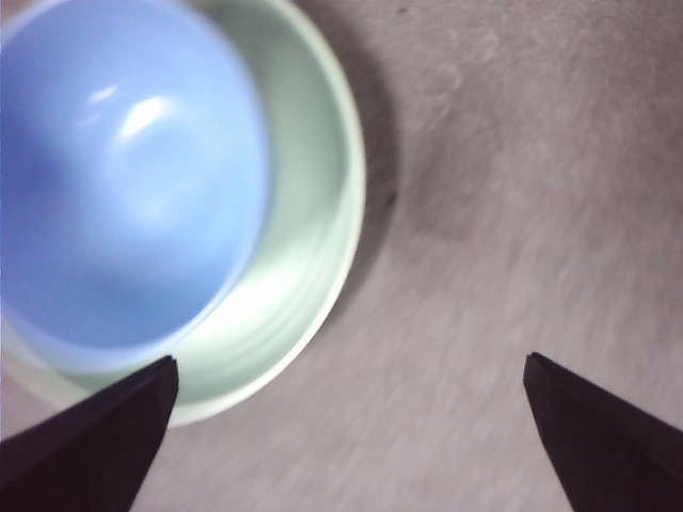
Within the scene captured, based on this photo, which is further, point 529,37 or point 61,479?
point 529,37

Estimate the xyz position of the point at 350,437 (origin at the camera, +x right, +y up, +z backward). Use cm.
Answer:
(0.0, -8.6, -22.5)

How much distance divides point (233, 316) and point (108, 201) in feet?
0.28

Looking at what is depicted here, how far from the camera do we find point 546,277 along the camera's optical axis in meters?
0.21

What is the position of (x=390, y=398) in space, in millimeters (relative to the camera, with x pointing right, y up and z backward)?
(18, -66, -221)

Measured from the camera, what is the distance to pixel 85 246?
23.6cm

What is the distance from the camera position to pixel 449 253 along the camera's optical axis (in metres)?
0.21

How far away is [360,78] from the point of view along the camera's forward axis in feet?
0.72

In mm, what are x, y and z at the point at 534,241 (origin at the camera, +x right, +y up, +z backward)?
(79, 6, -207)

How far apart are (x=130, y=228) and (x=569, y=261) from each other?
205 mm

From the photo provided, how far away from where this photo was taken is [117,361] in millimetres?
232

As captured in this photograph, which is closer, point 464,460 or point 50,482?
point 50,482

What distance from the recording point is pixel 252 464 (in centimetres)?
23.6

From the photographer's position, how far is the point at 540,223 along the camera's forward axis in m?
0.21

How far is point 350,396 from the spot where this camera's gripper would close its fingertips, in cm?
10.8

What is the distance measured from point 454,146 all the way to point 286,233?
0.09m

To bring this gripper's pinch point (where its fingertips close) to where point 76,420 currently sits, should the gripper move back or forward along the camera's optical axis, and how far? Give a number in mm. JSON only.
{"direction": "back", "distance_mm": 35}

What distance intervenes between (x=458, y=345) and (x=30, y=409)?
0.23m

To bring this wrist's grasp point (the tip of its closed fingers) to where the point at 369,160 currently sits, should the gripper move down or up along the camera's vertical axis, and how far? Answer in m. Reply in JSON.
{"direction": "up", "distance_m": 0.073}

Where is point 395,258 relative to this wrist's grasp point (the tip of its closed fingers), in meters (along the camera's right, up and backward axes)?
(0.020, 0.028, -0.096)

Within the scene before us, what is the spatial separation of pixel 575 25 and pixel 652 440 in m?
0.18

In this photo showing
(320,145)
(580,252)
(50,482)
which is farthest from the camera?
(320,145)

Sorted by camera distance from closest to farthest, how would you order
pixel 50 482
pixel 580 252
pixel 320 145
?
pixel 50 482 → pixel 580 252 → pixel 320 145

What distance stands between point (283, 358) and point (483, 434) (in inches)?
3.72

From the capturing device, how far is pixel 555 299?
0.21 metres

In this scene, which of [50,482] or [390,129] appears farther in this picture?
[390,129]

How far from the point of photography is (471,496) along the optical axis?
214 millimetres
